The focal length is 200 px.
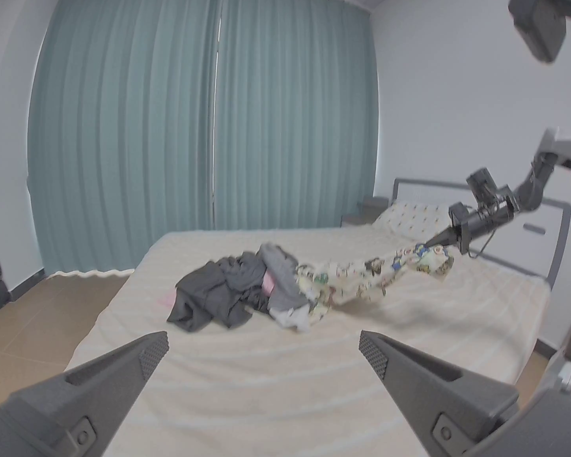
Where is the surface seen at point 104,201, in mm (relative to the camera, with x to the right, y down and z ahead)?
(-1402, -226, 1221)

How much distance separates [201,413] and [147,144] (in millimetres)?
1648

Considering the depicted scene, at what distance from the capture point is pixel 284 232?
1.451m

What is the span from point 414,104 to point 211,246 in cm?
205.6

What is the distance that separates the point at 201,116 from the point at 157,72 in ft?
1.694

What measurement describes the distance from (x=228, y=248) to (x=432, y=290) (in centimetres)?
95.8

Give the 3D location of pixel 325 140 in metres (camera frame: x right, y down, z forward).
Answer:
(0.376, -0.807, 1.806)

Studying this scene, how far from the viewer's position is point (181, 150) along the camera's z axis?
1.364 m

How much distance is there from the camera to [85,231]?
1.202 m

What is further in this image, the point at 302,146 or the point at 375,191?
the point at 375,191

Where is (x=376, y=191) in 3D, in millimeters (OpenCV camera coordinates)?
(988, -393, 2119)

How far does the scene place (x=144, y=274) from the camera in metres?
0.675

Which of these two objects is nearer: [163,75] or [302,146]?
[163,75]

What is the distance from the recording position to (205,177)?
148.0cm

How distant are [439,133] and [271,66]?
1.482 metres

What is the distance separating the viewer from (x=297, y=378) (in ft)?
1.119

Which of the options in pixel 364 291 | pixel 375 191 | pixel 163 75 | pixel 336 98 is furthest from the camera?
pixel 375 191

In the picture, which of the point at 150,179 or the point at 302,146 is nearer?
the point at 150,179

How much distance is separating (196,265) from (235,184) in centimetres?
93.5

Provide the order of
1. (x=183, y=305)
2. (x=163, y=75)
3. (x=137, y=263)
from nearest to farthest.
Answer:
(x=183, y=305) < (x=163, y=75) < (x=137, y=263)

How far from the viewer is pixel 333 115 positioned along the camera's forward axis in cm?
178.2

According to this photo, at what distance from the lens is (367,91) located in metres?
1.856

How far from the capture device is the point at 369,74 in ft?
5.964
